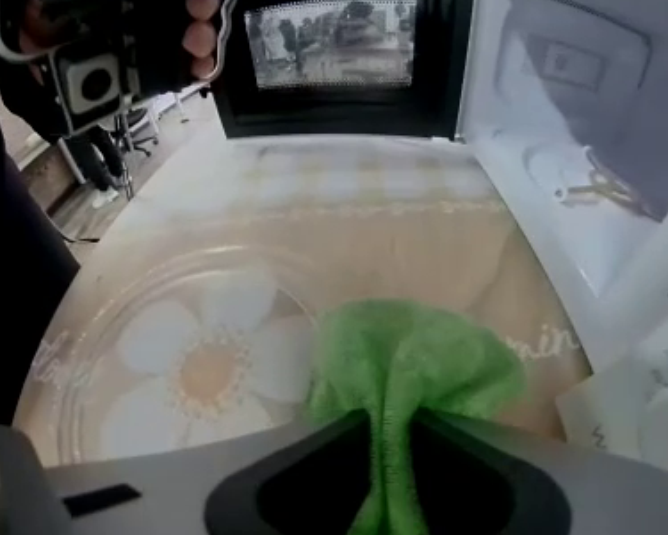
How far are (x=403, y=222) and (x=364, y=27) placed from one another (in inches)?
9.78

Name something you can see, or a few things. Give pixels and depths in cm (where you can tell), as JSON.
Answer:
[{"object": "flower-printed mat", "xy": [348, 213], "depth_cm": 26.1}, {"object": "green cloth", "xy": [396, 364], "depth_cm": 10.4}, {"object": "glass turntable plate", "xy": [98, 336]}]

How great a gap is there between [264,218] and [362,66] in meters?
0.229

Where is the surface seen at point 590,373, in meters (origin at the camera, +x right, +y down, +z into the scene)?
(0.162, 0.069, 0.118)

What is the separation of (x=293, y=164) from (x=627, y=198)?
38.9 cm

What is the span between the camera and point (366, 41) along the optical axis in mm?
276

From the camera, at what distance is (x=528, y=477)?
45 mm

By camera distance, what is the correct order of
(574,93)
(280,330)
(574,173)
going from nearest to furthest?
(280,330) → (574,173) → (574,93)

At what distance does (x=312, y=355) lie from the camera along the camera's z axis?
16.5 cm

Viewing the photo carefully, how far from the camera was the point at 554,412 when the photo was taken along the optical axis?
0.111 metres

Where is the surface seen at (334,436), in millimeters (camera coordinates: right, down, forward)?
(-2, 56, 81)

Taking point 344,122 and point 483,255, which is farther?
point 344,122

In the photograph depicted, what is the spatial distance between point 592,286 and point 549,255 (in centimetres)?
4.7

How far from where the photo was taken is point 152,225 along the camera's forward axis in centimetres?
29.9

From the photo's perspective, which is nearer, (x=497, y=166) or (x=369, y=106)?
(x=497, y=166)

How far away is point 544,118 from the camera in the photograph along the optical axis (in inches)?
10.44

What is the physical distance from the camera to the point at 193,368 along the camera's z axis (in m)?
0.171

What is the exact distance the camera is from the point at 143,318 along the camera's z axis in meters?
0.206
